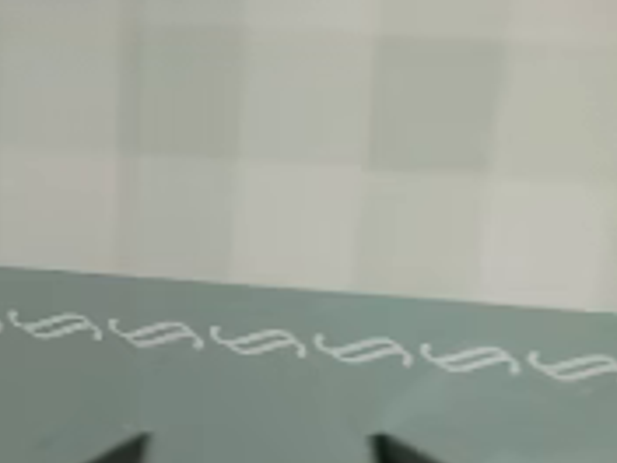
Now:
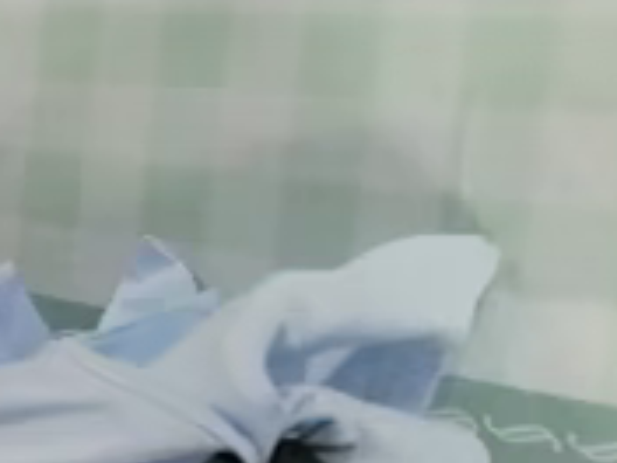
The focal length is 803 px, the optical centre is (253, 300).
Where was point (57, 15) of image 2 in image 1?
out of view
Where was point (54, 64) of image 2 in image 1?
out of view
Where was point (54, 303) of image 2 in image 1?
out of view
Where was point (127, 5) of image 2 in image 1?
out of view
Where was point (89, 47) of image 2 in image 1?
out of view
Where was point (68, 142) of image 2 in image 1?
out of view
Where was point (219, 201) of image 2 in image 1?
out of view
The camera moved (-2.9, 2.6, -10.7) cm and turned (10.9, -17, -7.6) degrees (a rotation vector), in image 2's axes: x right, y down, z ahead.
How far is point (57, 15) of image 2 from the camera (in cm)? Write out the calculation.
In image 1: out of view, so can't triangulate
Estimated depth ≈ 46.3 cm
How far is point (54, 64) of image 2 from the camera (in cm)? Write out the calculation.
In image 1: out of view, so can't triangulate
Estimated depth ≈ 46.5 cm
